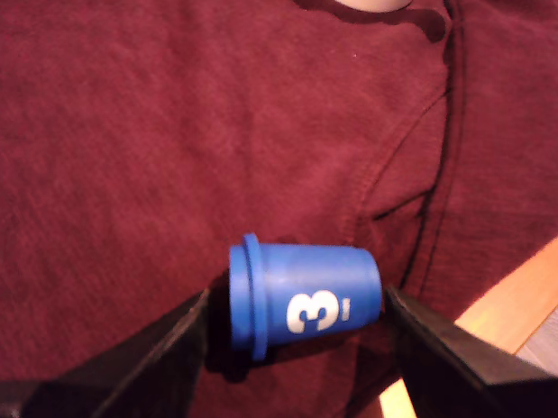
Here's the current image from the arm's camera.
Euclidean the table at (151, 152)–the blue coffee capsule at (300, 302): 0.090 m
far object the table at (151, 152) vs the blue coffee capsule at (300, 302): The table
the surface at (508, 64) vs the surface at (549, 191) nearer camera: The surface at (549, 191)
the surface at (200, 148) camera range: 0.167 m
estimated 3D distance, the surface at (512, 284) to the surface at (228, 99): 0.142 m
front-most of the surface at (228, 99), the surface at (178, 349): The surface at (178, 349)
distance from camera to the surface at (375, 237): 0.157 m
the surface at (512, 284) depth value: 0.164 m
